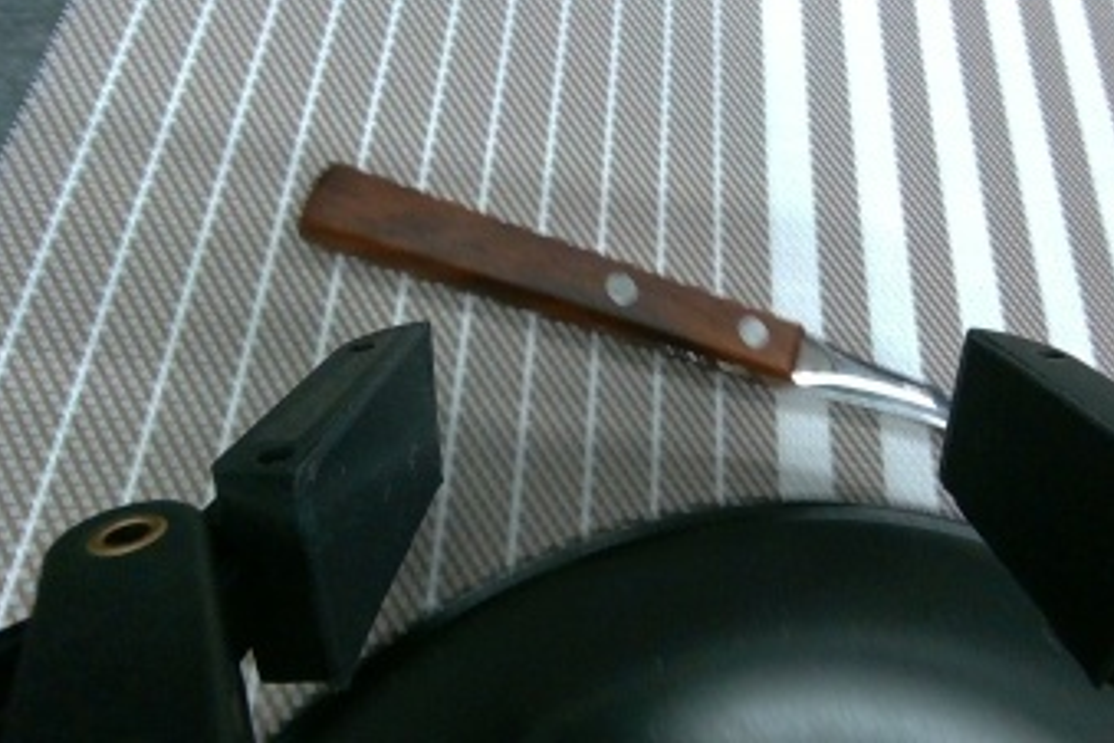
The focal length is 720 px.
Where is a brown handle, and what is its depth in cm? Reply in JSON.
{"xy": [369, 218], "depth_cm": 13.4}
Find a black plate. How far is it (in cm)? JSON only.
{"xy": [780, 619], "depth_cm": 11.2}
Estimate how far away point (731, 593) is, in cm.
11.0
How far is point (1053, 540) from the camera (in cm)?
7.8
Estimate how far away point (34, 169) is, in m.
0.135
